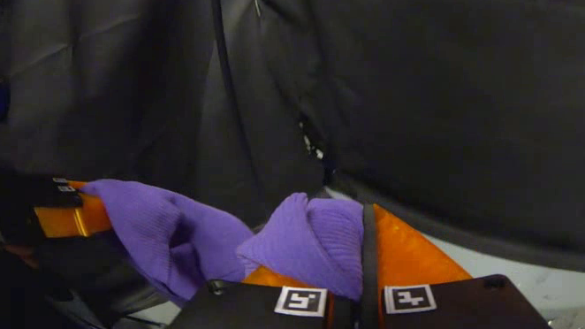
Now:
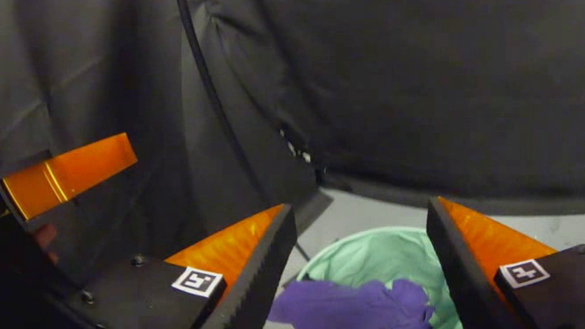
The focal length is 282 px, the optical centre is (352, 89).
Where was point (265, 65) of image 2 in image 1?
[298, 54]
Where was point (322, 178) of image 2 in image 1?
[330, 178]
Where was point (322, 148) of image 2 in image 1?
[337, 148]
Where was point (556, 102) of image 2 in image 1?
[582, 152]
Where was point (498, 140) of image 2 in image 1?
[512, 179]
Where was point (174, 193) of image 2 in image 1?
[176, 158]
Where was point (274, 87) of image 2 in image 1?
[302, 78]
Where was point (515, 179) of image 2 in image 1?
[518, 224]
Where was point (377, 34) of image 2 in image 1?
[412, 42]
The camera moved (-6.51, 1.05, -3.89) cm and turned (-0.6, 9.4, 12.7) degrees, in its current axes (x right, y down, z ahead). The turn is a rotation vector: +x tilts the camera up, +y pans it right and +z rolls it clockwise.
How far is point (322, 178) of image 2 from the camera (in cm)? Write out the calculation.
In image 1: (330, 178)
Lens distortion: too large to triangulate
Depth ≈ 126.4 cm
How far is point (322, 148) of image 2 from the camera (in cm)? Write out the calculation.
In image 1: (337, 148)
Lens distortion: too large to triangulate
Depth ≈ 112.9 cm
